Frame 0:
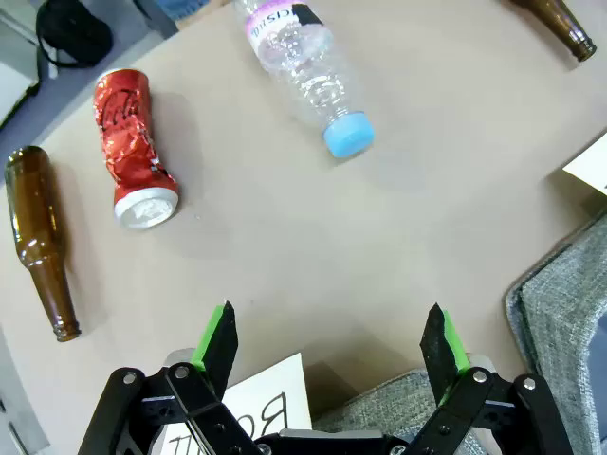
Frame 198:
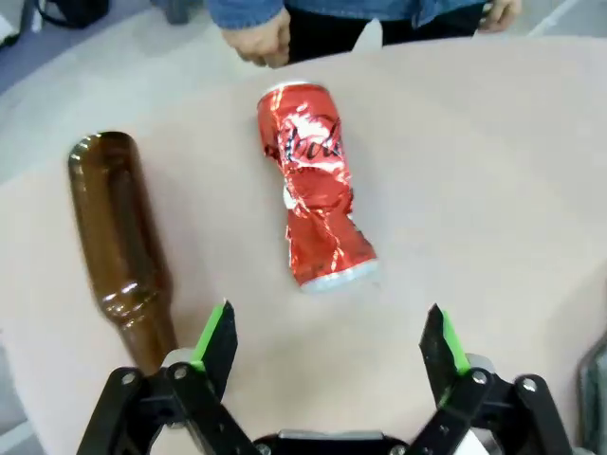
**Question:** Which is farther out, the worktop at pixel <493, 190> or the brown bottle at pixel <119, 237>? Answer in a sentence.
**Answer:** Comparing how far the worktop at pixel <493, 190> and the brown bottle at pixel <119, 237> are from the camera, the farther is the worktop.

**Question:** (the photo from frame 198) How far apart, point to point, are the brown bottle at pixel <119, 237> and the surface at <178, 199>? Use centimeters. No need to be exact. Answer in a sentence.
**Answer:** Going straight from the brown bottle at pixel <119, 237> to the surface at <178, 199> covers 6 cm.

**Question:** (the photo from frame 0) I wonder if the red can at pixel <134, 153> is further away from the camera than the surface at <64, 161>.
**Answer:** no

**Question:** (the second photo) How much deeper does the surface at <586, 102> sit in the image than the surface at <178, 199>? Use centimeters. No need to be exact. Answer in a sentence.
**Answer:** The surface at <586, 102> is more remote from the camera than the surface at <178, 199> by 6 cm.

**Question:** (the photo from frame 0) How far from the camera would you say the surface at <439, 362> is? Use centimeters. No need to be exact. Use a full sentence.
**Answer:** The camera's distance to the surface at <439, 362> comes out to 12 cm.

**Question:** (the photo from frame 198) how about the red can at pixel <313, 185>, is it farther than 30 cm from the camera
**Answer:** no

